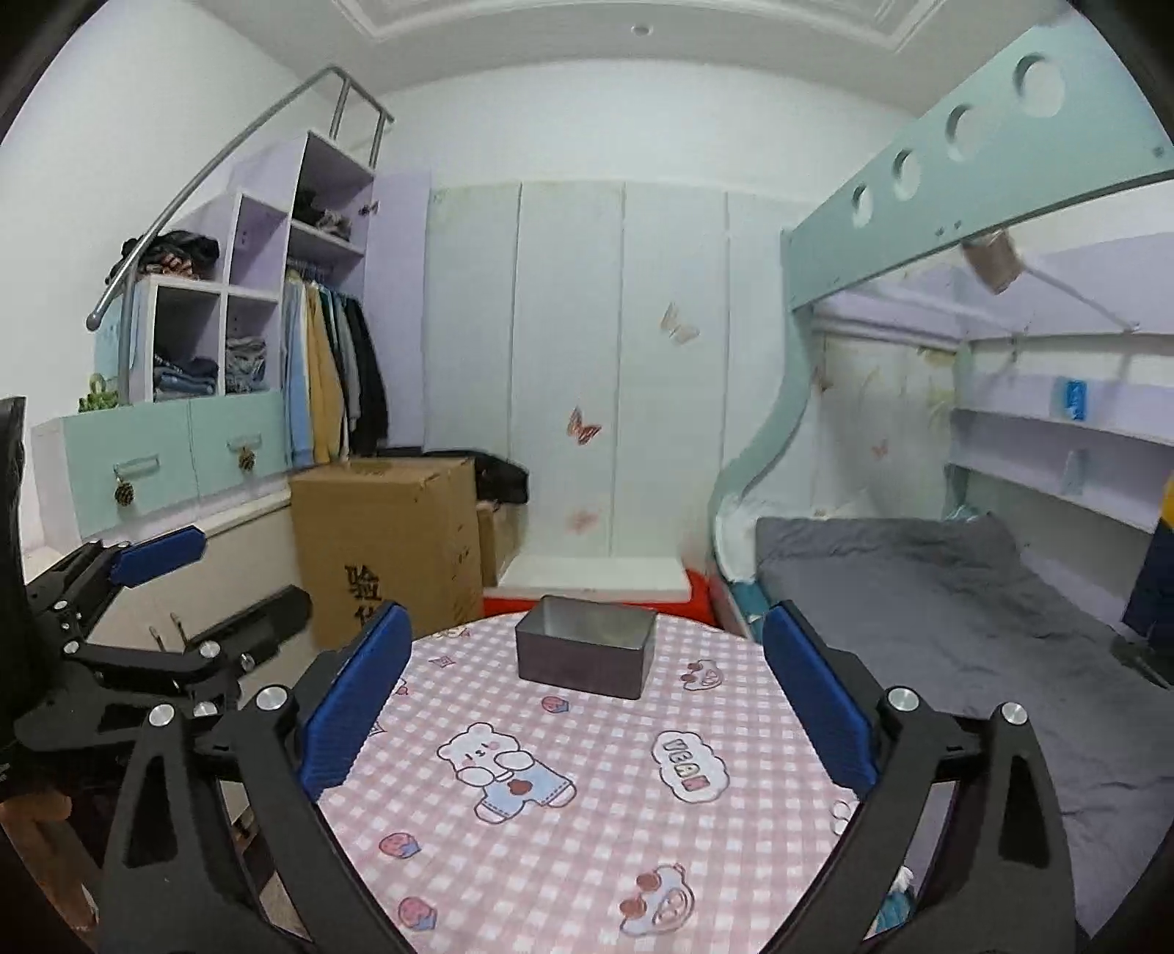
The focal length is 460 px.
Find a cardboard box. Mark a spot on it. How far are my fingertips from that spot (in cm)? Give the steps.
Where the fingertips would meet: pixel (588, 604), depth ≈ 12.9 cm
Cardboard box: pixel (499, 521), depth ≈ 148.2 cm
Ahead = object depth - fingertip depth = 148.2 - 12.9 = 135.3 cm
Right of the fingertips ≈ -28.4 cm
Down from the fingertips ≈ 10.4 cm
Distance = √(ahead² + right² + down²) = √(135.3² + (-28.4)² + 10.4²) = 138.6 cm
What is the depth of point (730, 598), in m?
1.32
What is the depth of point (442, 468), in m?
1.12
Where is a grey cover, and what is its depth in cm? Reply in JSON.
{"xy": [939, 607], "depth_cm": 87.9}
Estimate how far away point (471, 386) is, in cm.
163.9
